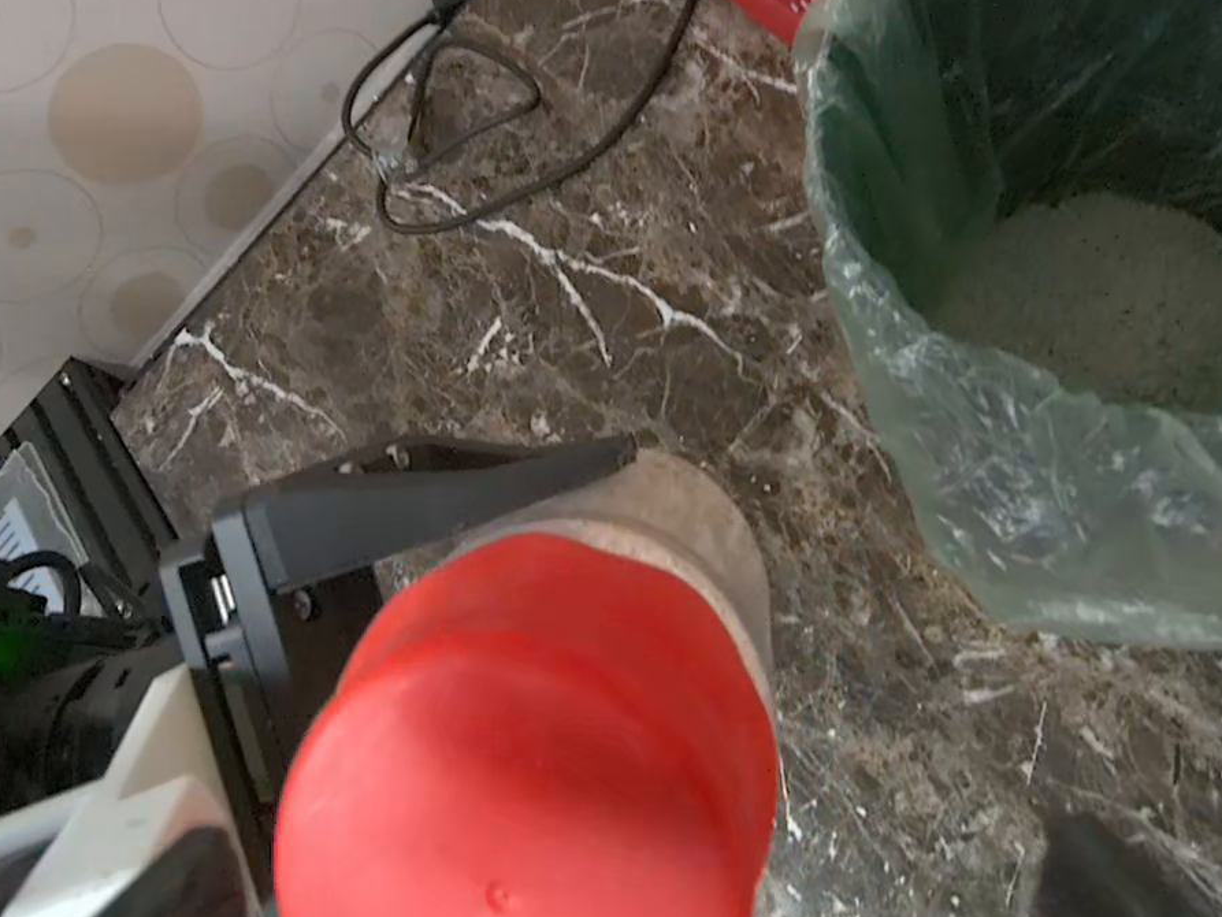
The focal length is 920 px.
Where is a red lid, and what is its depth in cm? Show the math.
Location: (538, 767)
Edges: (297, 757), (752, 906)
Size in the image = √((752 - 297)² + (906 - 757)²) = 479 px
Physical size ≈ 6.2 cm
Distance = focal length · physical size / size in the image = 920 · 6.2 / 479 = 11.9 cm
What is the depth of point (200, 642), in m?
0.200
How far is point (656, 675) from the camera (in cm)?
11.8
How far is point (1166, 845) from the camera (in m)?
0.395
